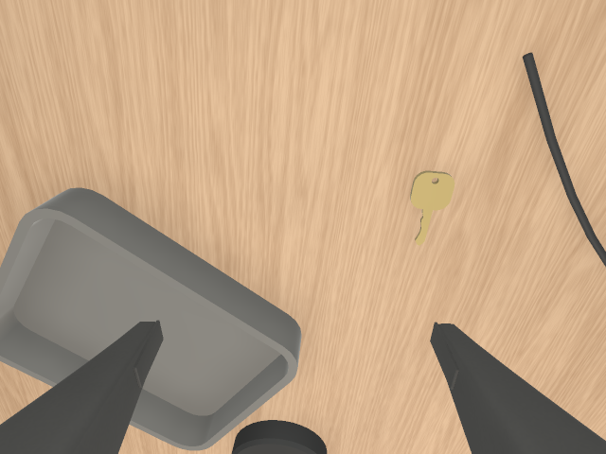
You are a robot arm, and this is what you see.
(1) how far away is the point at (x=58, y=361) from the camera in this shot
(Unit: centimetres) A rough figure will do.
Solution: 29 centimetres
(2) depth of the tray seen at (x=110, y=294) relative to the point at (x=168, y=149), how much more
(Unit: centimetres) A rough figure will do.
Solution: 6 centimetres
(3) For this image, determine the depth of the key seen at (x=430, y=197). (Unit: centimetres) A rough figure will do.
Solution: 21 centimetres
